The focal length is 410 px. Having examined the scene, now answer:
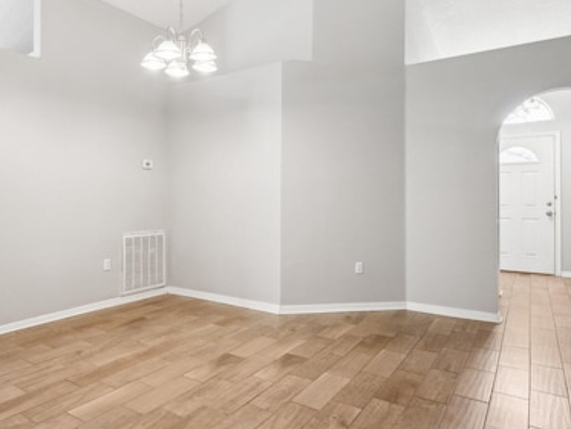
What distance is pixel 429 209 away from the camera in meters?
4.65

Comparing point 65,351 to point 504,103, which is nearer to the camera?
point 65,351

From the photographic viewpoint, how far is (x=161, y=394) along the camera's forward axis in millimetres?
2547

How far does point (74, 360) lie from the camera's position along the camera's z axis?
295 centimetres

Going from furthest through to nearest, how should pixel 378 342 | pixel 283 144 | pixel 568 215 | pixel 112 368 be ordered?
pixel 568 215 > pixel 283 144 > pixel 378 342 > pixel 112 368

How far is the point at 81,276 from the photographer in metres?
4.12

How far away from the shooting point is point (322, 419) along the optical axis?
2.40 meters

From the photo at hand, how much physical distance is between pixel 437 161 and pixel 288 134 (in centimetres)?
157

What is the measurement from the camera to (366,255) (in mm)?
4704

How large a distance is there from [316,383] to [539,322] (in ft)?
9.39

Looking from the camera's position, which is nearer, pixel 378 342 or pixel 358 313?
pixel 378 342

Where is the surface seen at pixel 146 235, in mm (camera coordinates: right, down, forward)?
(-1751, 252, 4868)

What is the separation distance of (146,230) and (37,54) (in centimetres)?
229

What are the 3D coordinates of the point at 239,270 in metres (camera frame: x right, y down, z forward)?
(-0.57, 0.64, 4.73)

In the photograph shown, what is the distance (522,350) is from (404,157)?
2073 mm

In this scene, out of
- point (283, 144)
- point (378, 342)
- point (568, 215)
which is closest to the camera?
point (378, 342)

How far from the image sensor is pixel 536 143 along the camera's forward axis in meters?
7.14

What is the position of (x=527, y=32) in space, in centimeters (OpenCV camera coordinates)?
(282, -219, 534)

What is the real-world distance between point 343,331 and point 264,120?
7.61 ft

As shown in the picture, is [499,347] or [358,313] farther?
[358,313]

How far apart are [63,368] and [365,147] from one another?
11.7 ft

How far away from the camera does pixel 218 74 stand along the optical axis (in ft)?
16.4

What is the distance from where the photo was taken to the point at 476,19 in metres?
5.16
